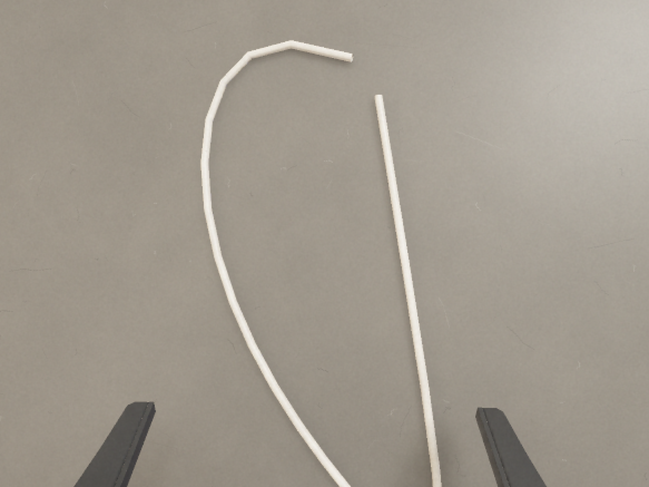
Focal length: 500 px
Q1. Camera-to-point (312,332) range? Tell me briefly.
A1. Estimated at 191 mm.

Q2. Camera-to-point (12,179) range? Tell me briefly.
A2. Estimated at 223 mm.

Q3. Camera-to-point (229,59) range? Tell me briefly.
A3. Estimated at 207 mm.

Q4. Camera-to-point (475,302) range? Tell me briefly.
A4. Estimated at 180 mm.

Q5. Camera-to-point (84,147) range? Tell me briefly.
A5. Estimated at 217 mm.

Q6. Camera-to-point (37,138) range? Tell me briefly.
A6. Estimated at 222 mm.

